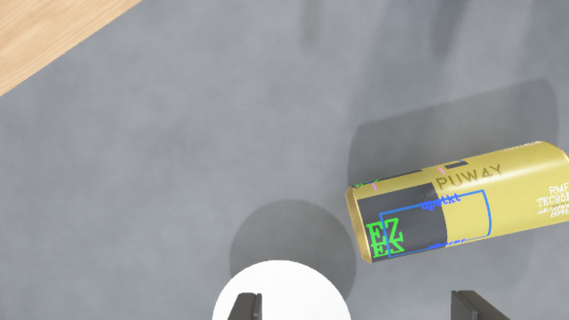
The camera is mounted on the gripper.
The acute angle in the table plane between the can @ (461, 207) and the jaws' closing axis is 13°.
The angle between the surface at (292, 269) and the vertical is 40°.
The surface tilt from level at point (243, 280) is 50°.
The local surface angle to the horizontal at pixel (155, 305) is 0°.
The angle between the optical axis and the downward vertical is 6°.
